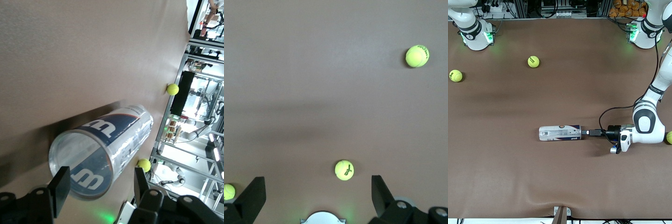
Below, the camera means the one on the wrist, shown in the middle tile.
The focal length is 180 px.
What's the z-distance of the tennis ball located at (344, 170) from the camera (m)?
I'd estimate 0.629 m.
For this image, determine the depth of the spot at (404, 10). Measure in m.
0.575 m.
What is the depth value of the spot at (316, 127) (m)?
I'd estimate 0.653 m.
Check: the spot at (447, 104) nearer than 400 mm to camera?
Nope.
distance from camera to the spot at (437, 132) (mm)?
Close to 661 mm.
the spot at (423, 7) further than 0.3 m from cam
Yep.
